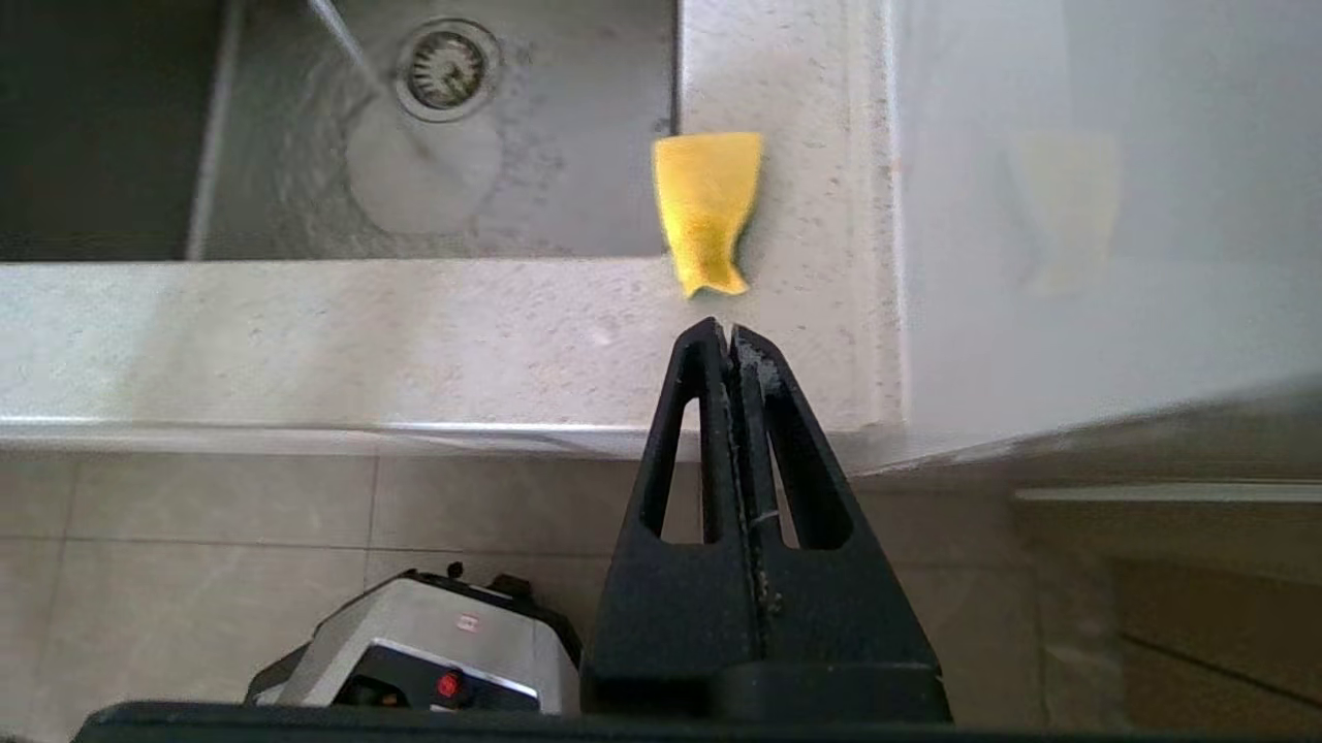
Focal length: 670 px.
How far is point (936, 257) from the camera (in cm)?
29.8
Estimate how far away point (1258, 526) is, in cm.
66.2
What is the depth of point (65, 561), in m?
1.416
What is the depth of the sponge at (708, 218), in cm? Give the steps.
Real span ≈ 9.4 cm
Endpoints: (708, 133), (708, 290)
Apparent span = 290 − 133 = 157 px
Depth = focal length × real span ÷ apparent span = 670 × 9.4 ÷ 157 = 40.1 cm
